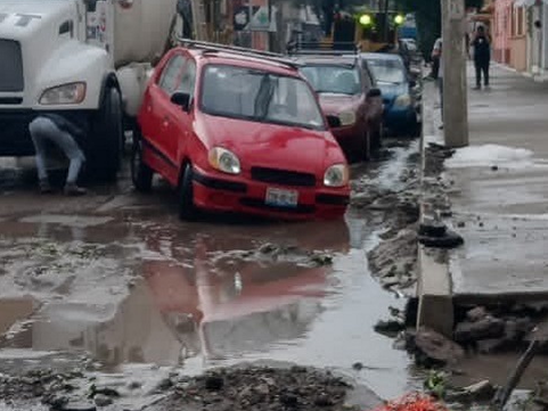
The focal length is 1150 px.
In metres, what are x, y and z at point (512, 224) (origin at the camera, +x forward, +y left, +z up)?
(9.84, -2.03, -0.16)

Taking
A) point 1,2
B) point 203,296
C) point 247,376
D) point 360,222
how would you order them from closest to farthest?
point 247,376
point 203,296
point 360,222
point 1,2

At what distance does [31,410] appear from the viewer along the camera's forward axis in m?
5.86

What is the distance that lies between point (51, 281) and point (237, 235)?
100 inches

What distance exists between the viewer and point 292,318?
306 inches

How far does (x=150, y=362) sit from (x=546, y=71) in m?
38.4

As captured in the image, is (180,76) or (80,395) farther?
(180,76)

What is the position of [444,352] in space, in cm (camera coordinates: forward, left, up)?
(690, -101, -86)

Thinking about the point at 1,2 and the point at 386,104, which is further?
the point at 386,104

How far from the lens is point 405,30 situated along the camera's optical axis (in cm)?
6348

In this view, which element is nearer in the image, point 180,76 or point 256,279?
point 256,279

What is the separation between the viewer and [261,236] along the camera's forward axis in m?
10.8

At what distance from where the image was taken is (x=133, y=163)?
1341 cm

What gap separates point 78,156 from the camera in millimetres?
13253

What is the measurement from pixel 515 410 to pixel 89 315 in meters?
3.03

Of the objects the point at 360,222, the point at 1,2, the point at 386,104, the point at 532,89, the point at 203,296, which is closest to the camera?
the point at 203,296

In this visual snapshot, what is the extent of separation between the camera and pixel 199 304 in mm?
8057

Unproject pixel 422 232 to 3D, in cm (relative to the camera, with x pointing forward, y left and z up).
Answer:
(920, -118, -21)

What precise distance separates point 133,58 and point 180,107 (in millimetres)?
4063

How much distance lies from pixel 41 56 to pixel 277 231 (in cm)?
406

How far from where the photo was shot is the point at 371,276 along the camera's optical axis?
913cm

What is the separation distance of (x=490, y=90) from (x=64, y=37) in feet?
68.3

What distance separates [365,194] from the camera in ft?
44.8
